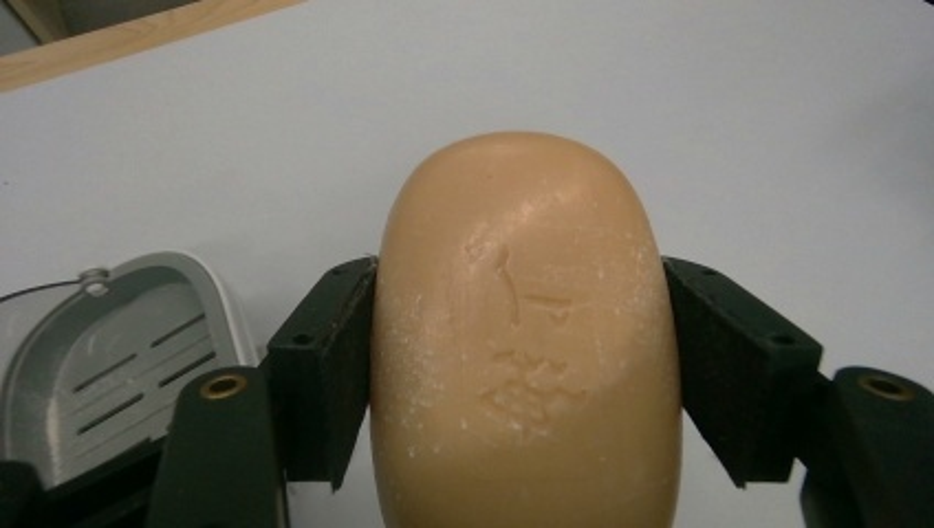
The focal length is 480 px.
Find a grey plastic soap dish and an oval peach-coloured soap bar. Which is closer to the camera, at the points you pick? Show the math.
Grey plastic soap dish: at (146, 328), depth ~ 17.3 cm
Oval peach-coloured soap bar: at (527, 419), depth ~ 7.1 cm
Compare the depths: 7.1 < 17.3
Closer to the camera: oval peach-coloured soap bar
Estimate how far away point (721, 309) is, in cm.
7.7
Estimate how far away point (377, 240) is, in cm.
23.6
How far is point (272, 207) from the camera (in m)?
0.246
